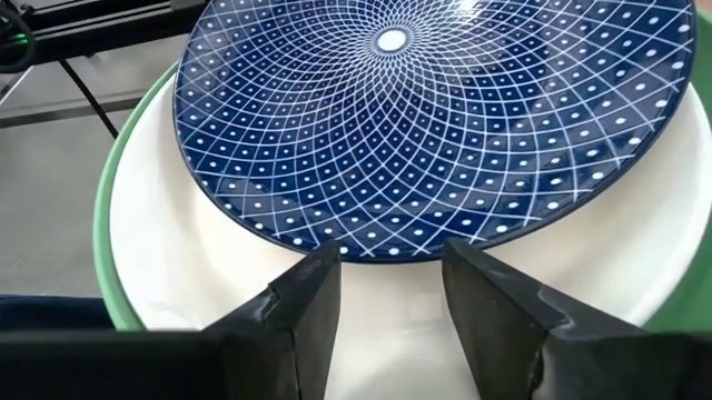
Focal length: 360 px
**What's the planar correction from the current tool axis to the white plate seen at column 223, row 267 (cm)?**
6.4 to the left; 2.1 down

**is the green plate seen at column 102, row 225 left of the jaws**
yes

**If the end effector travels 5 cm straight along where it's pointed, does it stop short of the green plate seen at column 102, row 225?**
no

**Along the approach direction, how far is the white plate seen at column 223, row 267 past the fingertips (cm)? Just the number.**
3.1

